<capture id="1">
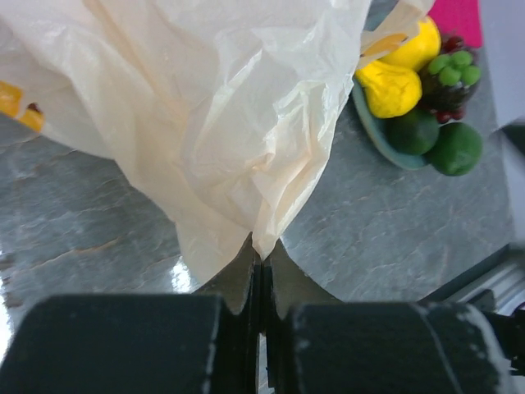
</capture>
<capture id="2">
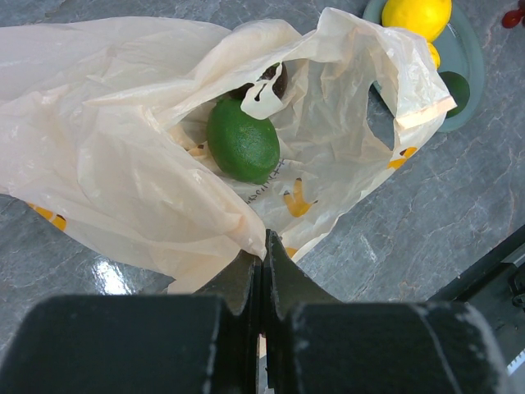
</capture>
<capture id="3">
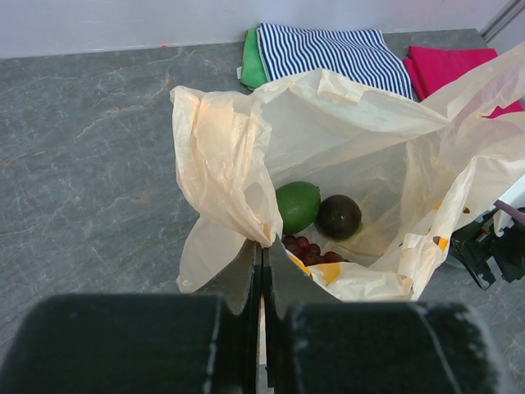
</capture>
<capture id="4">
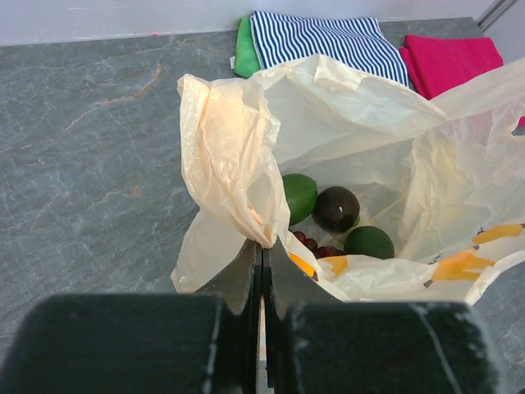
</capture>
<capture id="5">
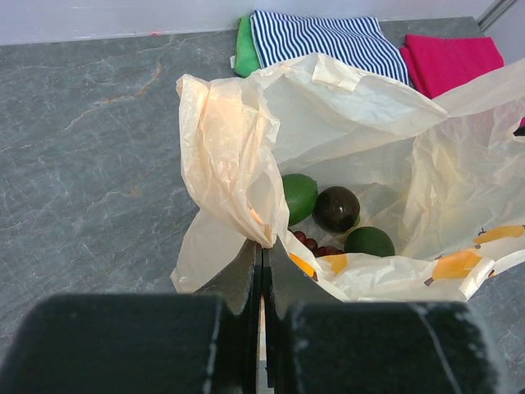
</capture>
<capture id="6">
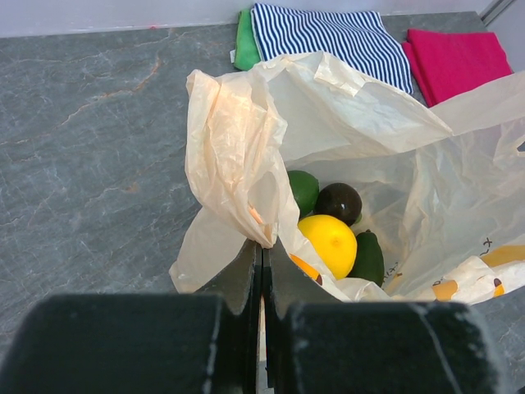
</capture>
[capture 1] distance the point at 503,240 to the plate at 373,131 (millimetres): 446
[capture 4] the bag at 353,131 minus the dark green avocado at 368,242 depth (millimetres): -109
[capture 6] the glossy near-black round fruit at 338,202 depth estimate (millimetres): 424
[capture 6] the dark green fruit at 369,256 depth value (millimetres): 409
